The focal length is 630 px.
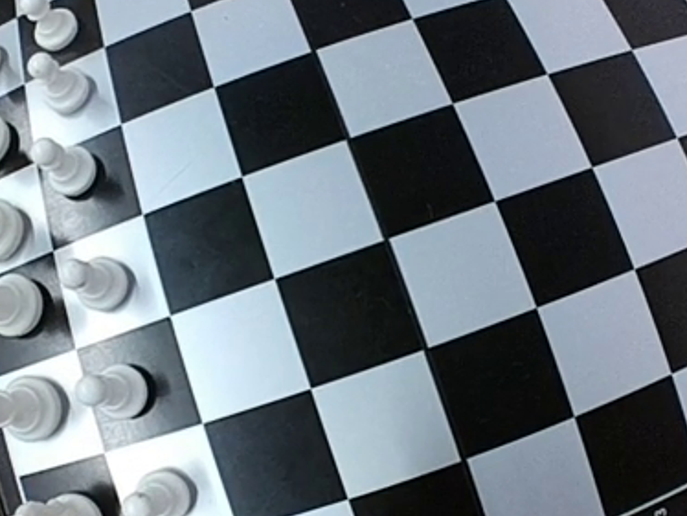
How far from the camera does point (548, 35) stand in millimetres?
181

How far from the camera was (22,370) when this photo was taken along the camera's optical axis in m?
0.171

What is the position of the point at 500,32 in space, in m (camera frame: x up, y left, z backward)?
(0.070, -0.049, -0.182)

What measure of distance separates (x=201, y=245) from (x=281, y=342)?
36 millimetres

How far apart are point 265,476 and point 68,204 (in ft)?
0.330

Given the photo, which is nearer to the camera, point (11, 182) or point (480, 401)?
point (480, 401)

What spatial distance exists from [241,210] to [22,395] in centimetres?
8.2

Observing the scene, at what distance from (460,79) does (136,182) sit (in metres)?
0.101

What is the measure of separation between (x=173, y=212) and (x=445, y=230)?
3.05 inches

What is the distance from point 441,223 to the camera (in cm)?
17.1

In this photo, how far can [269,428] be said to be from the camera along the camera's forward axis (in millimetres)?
164

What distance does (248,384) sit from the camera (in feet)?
0.546

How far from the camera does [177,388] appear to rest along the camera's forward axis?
167 mm

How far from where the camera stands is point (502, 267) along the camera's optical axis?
0.168 m

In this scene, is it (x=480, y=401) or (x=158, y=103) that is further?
(x=158, y=103)

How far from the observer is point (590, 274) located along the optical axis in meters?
0.166

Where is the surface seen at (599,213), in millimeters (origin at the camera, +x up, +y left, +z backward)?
(13, -73, -169)

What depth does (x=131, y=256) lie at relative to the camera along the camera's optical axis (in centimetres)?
17.6

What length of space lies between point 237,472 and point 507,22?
155 millimetres

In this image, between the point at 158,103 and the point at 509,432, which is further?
the point at 158,103

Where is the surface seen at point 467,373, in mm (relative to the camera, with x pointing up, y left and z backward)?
(-31, -33, -163)
